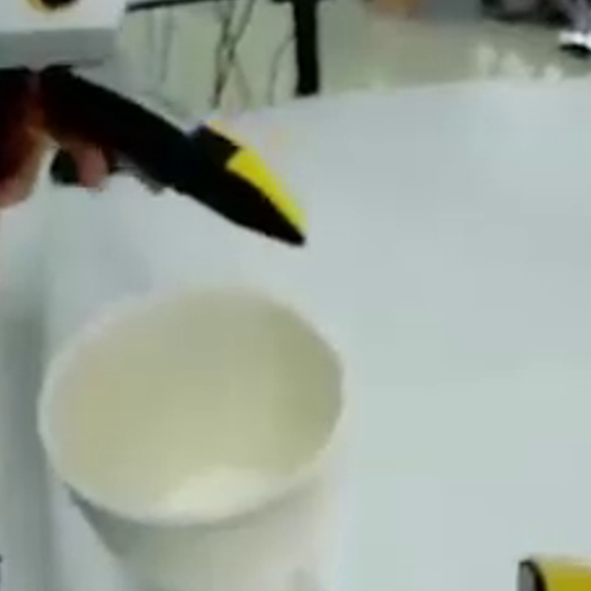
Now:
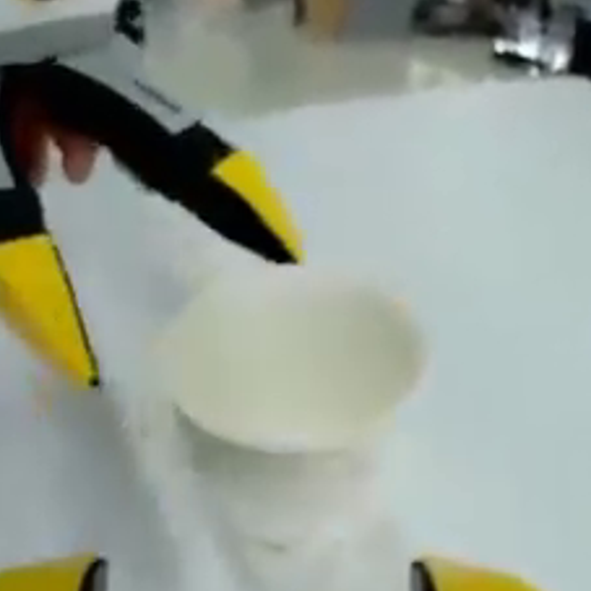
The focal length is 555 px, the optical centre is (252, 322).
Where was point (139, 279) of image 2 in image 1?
[415, 218]
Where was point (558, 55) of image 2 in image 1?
out of view
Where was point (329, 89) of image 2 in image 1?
[400, 67]
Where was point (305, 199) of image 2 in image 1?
[525, 164]
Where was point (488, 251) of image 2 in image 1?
out of view
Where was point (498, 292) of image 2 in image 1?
out of view
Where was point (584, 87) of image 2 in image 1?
out of view
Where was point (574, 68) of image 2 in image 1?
out of view
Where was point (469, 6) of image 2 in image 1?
out of view
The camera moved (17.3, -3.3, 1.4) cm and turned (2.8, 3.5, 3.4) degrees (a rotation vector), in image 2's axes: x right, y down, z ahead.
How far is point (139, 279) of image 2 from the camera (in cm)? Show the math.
Match in image 1: (415, 218)
Lens distortion: too large to triangulate
Depth ≈ 39.1 cm
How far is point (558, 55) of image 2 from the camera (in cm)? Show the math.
Match in image 1: out of view, so can't triangulate
Depth ≈ 396.3 cm
